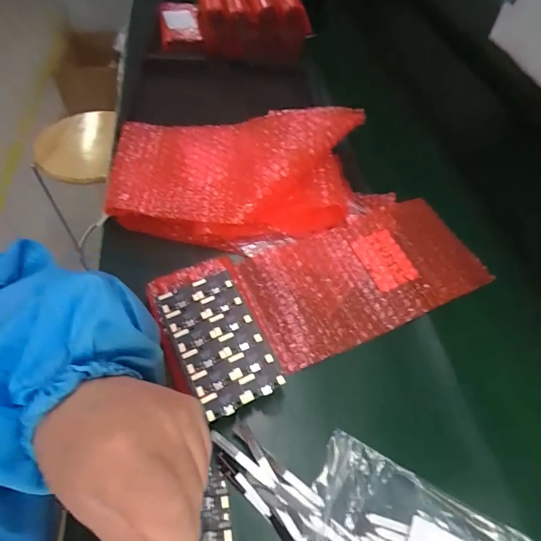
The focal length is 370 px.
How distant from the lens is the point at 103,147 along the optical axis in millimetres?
1147

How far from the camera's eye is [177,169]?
1.508 ft

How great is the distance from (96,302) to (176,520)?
0.120 m

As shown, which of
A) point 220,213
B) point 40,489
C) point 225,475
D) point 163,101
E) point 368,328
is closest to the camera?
point 40,489

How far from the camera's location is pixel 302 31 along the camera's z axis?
692mm

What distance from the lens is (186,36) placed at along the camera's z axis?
0.688 m

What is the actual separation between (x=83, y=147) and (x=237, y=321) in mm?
1046

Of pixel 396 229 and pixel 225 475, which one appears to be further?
pixel 396 229

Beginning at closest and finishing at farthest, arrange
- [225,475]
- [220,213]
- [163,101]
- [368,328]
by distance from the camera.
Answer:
[225,475], [368,328], [220,213], [163,101]

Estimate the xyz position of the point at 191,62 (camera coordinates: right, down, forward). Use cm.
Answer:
(-13.8, -36.2, 64.8)

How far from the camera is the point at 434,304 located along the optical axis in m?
0.402

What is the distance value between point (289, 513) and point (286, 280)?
21.7 centimetres

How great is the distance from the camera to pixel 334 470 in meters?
0.306

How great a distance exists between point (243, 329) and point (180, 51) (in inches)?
21.56

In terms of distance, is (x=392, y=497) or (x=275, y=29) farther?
(x=275, y=29)

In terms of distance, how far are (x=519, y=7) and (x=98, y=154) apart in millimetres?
1135

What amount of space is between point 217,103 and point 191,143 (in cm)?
35.2

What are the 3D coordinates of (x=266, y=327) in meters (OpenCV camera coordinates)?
(-0.004, 0.059, 0.385)

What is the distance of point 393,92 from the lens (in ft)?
3.976

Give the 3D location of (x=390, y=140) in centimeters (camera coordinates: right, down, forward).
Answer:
(44.4, -48.0, 137.4)

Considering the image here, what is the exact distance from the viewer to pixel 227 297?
377 mm

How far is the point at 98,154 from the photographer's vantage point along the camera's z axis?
1150 mm

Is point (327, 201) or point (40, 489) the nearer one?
point (40, 489)
